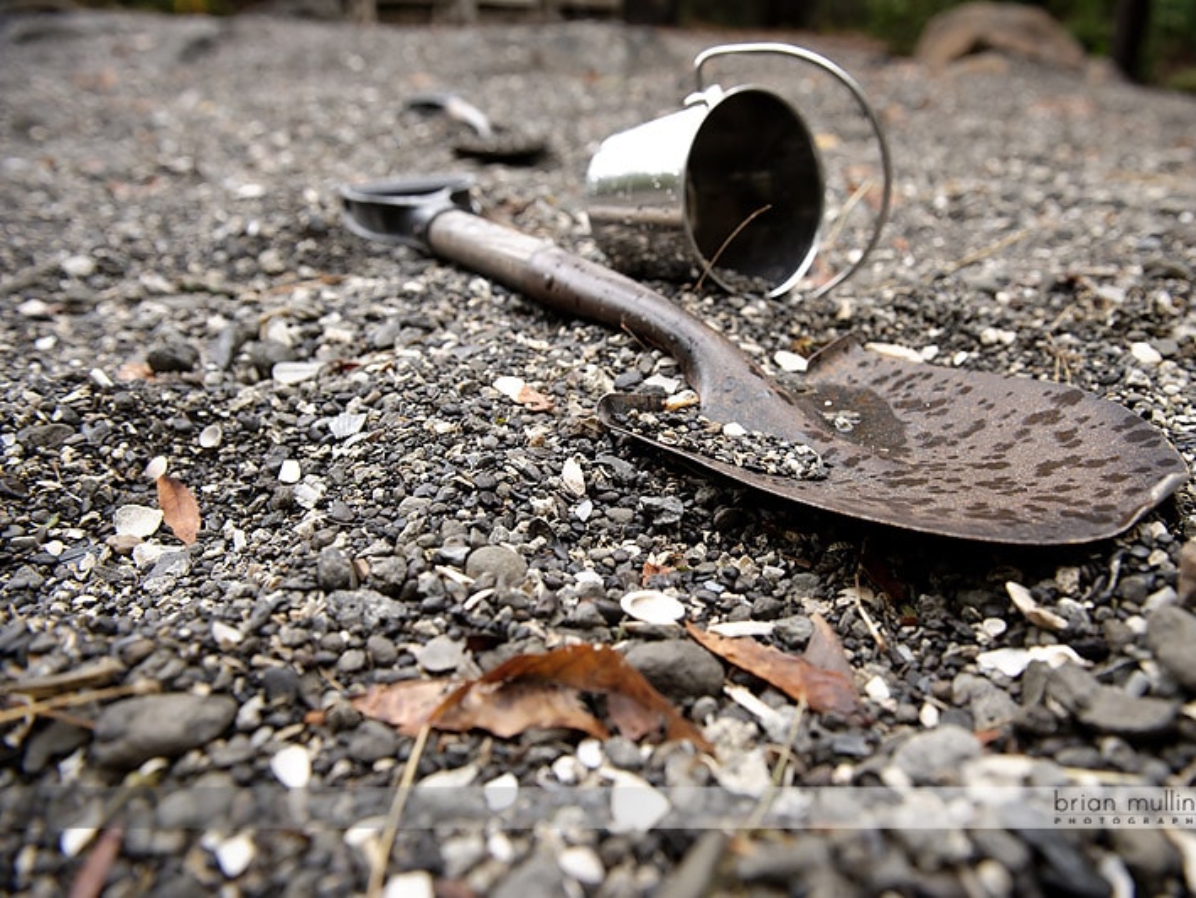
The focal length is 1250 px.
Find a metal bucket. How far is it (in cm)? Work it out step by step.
Pixel: (721, 186)
Opposite edges: (592, 220), (886, 149)
Size in the image = sqrt((886 - 592)^2 + (220 - 149)^2) = 302 px
Actual size: about 17.5 cm
Depth = focal length * actual size / size in the image = 1250 * 17.5 / 302 = 72.4 cm
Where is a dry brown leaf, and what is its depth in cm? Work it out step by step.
Pixel: (560, 696)
Opposite edges: (446, 699), (695, 726)
Size in the image = sqrt((695 - 446)^2 + (726 - 699)^2) = 250 px
Actual size: about 8.9 cm
Depth = focal length * actual size / size in the image = 1250 * 8.9 / 250 = 44.5 cm
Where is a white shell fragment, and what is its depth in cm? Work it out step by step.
Pixel: (1024, 659)
Opposite edges: (975, 662), (1080, 655)
Size in the image = sqrt((1080 - 975)^2 + (662 - 655)^2) = 105 px
Actual size: about 3.9 cm
Depth = focal length * actual size / size in the image = 1250 * 3.9 / 105 = 46.4 cm
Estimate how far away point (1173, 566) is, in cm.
47.5
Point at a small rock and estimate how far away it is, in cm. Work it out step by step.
Pixel: (159, 726)
Opposite edges: (93, 745), (237, 708)
Size in the image = sqrt((237 - 93)^2 + (745 - 708)^2) = 149 px
Actual size: about 4.9 cm
Depth = focal length * actual size / size in the image = 1250 * 4.9 / 149 = 41.1 cm
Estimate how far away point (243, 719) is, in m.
0.433
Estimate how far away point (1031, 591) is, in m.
0.482
